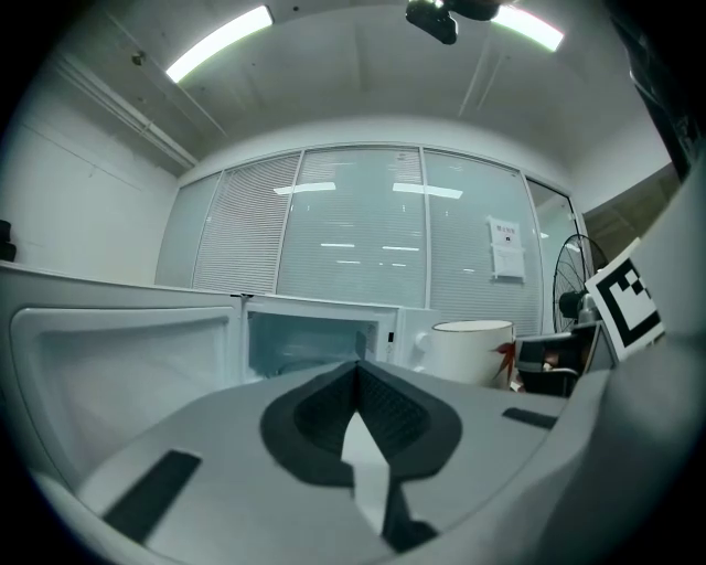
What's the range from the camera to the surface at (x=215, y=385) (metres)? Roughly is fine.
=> 0.20 metres
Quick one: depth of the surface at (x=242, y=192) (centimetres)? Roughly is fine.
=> 137 centimetres
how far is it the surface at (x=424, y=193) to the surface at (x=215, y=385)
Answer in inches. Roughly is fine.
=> 58 inches
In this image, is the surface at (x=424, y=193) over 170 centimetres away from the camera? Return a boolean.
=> False
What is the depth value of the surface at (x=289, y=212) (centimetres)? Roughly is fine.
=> 125 centimetres
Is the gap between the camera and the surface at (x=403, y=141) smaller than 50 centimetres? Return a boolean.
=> False
